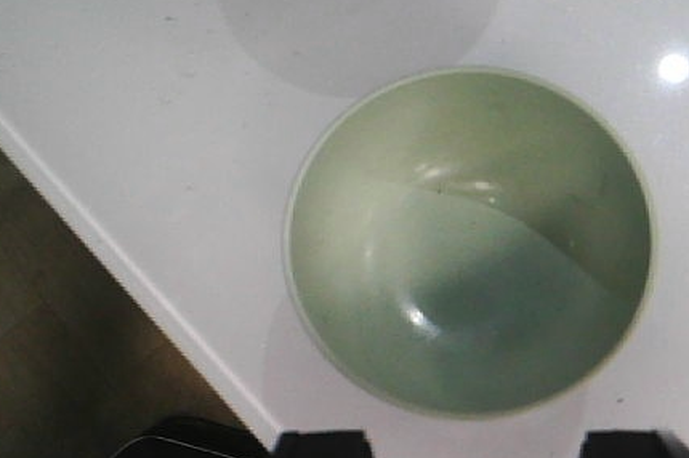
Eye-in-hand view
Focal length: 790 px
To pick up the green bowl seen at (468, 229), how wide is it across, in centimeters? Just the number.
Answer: 12.6
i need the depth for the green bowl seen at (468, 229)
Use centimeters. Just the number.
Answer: 32.4
